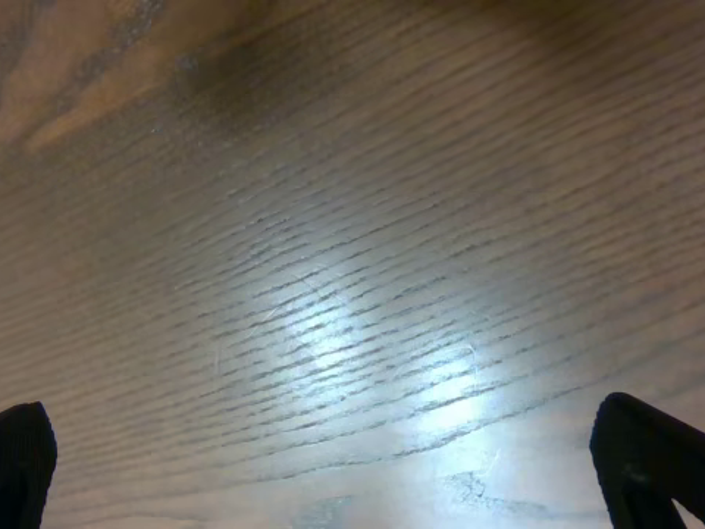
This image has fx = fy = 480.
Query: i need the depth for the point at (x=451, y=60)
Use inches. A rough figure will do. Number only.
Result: 5
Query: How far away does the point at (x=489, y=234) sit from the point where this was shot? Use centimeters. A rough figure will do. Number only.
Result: 16
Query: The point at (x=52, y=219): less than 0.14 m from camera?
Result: No
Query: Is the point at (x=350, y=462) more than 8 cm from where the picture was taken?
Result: Yes
